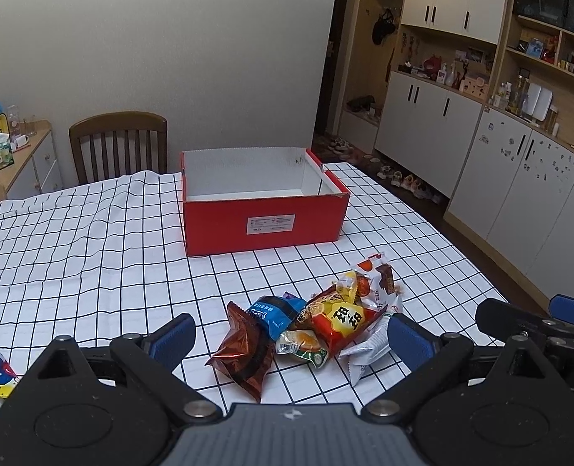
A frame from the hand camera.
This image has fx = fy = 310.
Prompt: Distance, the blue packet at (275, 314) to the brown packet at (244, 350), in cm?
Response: 6.8 cm

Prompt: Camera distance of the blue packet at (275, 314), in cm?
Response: 36.4 cm

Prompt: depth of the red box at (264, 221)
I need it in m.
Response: 0.496 m

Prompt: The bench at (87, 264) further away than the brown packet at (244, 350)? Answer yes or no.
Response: yes

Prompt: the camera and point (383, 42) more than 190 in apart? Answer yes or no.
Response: no

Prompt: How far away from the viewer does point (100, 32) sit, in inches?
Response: 33.8 in

